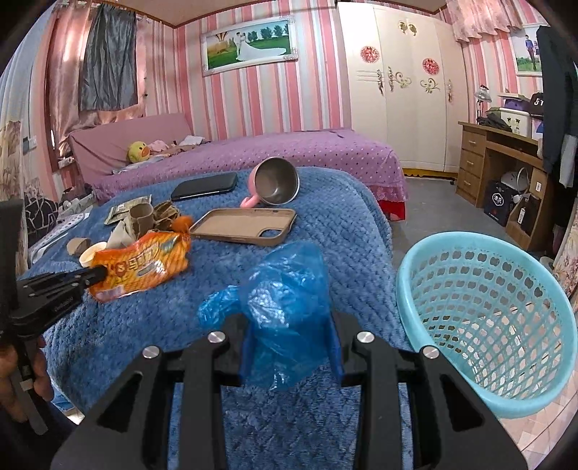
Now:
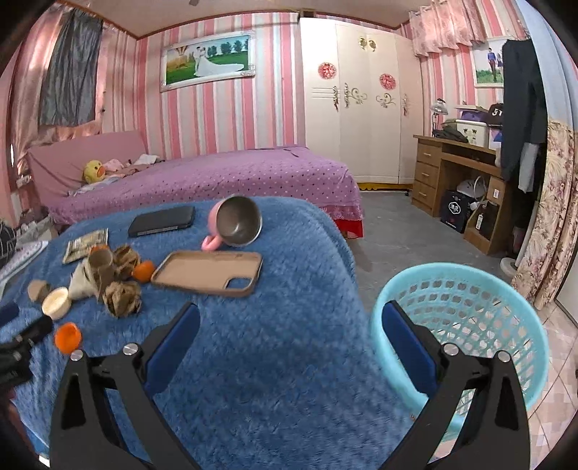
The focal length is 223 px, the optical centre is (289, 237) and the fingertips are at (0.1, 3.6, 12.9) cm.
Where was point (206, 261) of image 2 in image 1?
[243, 217]
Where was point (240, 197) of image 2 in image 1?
[278, 159]
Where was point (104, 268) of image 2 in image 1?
[144, 218]
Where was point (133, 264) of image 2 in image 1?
[172, 218]
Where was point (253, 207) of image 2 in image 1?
[290, 169]
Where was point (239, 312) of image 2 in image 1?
[267, 257]
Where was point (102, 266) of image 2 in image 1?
[141, 217]
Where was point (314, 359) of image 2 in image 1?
[335, 300]
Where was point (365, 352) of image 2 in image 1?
[386, 303]
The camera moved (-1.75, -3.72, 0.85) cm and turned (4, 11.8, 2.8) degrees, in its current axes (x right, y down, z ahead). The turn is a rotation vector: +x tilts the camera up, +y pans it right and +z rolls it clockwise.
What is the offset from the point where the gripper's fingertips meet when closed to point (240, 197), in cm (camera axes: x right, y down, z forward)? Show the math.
In image 1: (278, 159)
Lens distortion: too large to triangulate
Depth by eye ≈ 33.0 cm
Right of the camera ≈ -7.6 cm
Down from the camera ≈ -6.0 cm
Offset = (right, down, depth) − fingertips = (-7.6, -6.0, 33.0) − (0.1, 3.6, 12.9) = (-7.7, -9.6, 20.1) cm
Between the fingers? no
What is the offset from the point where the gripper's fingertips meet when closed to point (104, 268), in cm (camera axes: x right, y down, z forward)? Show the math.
In image 1: (144, 218)
Lens distortion: too large to triangulate
Depth by eye ≈ 20.3 cm
Right of the camera ≈ -22.9 cm
Down from the camera ≈ 3.9 cm
Offset = (right, down, depth) − fingertips = (-22.9, 3.9, 20.3) − (0.1, 3.6, 12.9) = (-23.0, 0.3, 7.4) cm
Between the fingers? no
